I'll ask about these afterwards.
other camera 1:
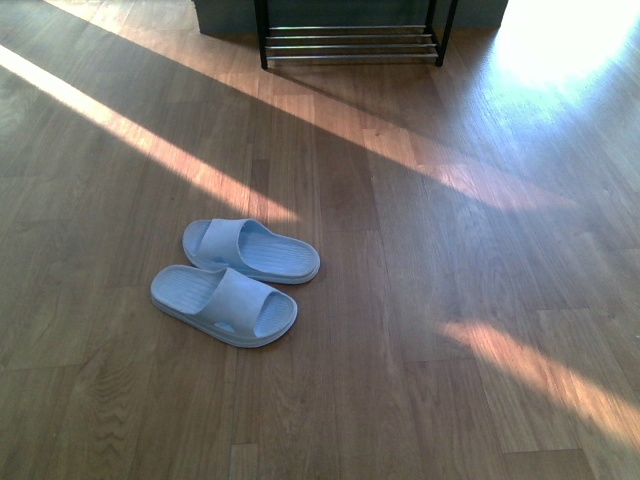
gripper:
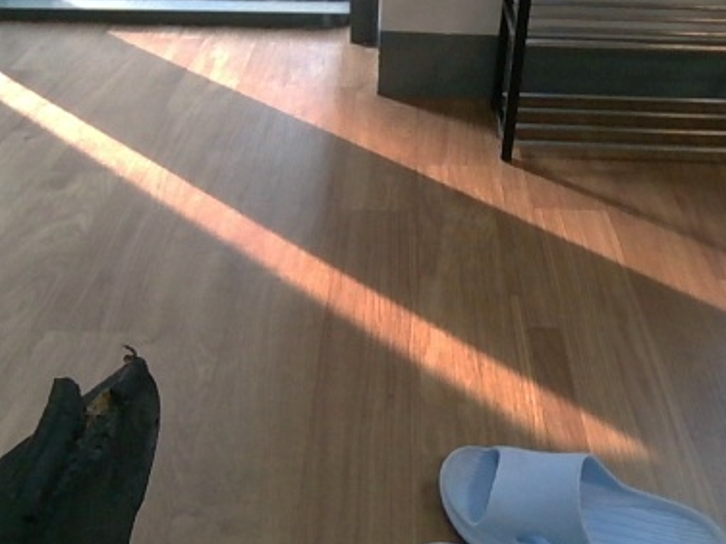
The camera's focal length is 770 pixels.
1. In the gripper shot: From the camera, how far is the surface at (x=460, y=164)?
1.131m
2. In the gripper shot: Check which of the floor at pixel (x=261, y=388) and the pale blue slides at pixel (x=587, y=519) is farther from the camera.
the floor
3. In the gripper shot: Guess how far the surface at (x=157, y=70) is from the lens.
1.444m
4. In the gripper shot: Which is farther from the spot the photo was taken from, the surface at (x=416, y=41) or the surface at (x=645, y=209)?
the surface at (x=416, y=41)
